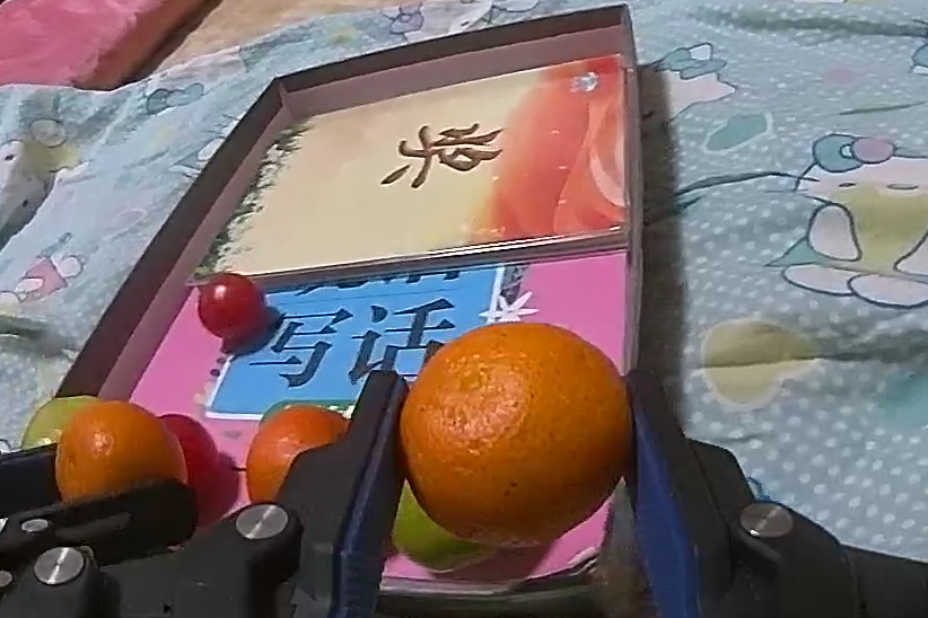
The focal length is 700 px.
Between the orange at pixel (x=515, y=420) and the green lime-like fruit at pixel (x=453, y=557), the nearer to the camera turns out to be the orange.
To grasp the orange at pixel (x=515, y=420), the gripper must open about 0.036 m.
